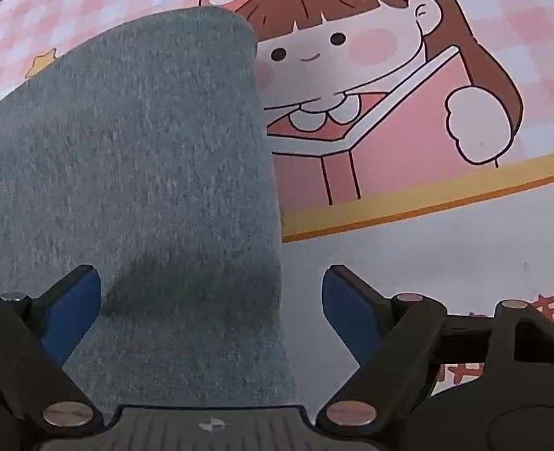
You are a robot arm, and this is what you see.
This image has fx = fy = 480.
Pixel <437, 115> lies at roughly 8.9 inches from the camera.
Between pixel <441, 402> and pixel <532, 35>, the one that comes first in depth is pixel <441, 402>.
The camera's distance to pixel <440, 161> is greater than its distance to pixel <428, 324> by 5.1 inches.
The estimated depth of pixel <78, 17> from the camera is 14.0 inches.
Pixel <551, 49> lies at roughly 8.7 inches from the camera.
